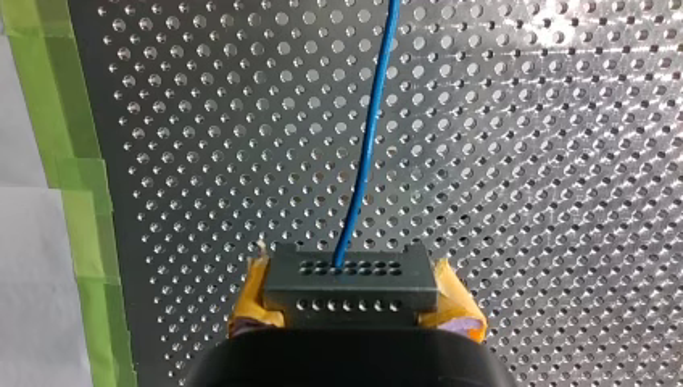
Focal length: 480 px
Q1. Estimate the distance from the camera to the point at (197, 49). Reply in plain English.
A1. Looks like 36.0 cm.

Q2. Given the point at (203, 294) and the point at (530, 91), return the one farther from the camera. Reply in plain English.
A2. The point at (203, 294) sits farther back.

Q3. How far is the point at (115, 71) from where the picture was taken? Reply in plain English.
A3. 36.7 cm, roughly.

